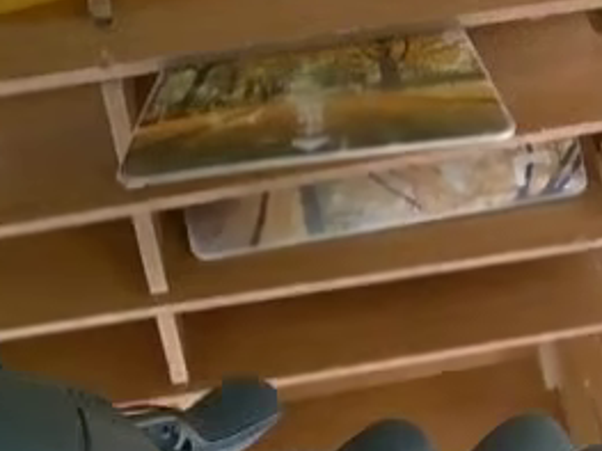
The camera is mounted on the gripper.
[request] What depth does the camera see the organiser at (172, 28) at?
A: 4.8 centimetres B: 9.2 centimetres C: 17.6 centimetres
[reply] C
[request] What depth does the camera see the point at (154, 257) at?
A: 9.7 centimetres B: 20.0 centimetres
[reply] B
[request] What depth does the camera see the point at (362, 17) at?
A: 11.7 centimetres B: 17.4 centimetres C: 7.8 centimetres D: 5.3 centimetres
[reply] B
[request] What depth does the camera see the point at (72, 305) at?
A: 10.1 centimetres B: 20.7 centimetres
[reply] B
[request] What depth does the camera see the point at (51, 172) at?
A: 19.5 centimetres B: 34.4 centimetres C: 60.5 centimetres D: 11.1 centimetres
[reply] A
